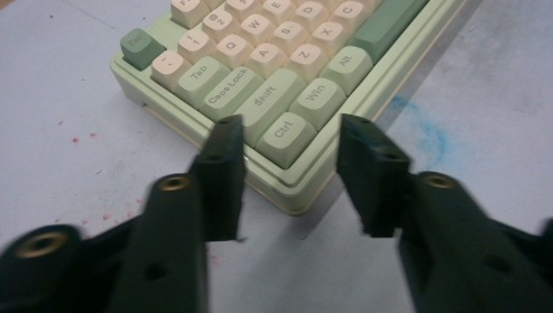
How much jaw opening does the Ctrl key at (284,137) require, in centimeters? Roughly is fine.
2 cm

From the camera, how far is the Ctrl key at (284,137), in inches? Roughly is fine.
5 in

